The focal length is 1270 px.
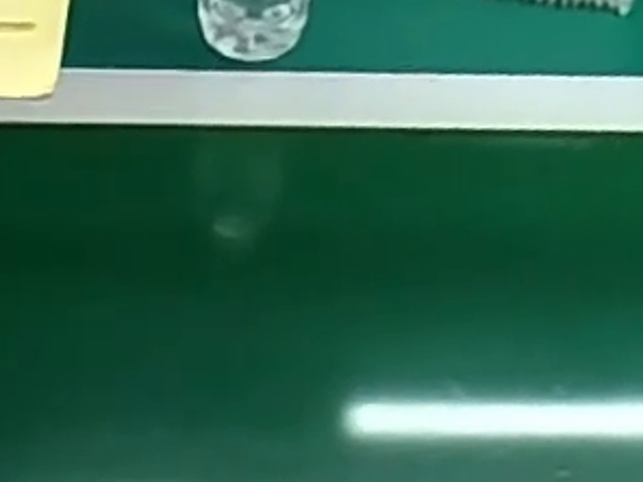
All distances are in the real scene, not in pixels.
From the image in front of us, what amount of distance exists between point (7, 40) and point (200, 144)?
0.160 m

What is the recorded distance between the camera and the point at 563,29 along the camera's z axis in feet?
2.745

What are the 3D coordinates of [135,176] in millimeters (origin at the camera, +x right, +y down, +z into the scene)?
(-146, -50, 989)

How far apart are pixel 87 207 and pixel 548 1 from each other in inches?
15.30

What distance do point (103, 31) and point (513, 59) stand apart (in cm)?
26.9

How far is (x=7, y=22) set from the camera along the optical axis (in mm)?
764

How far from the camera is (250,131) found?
33.18 inches

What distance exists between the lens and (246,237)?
104.9 cm

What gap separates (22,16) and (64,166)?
21.5cm

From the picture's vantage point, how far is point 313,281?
1.084 meters

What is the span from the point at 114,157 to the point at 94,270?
0.334 feet

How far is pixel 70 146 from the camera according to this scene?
958 millimetres

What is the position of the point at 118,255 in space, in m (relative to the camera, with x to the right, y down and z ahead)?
(-0.165, 0.012, 1.021)

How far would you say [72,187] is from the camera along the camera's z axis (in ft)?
3.208

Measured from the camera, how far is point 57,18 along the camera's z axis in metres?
0.770

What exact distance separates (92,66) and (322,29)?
0.156m

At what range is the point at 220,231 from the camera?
1044mm

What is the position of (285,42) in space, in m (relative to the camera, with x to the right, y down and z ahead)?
(-0.022, -0.122, 0.776)
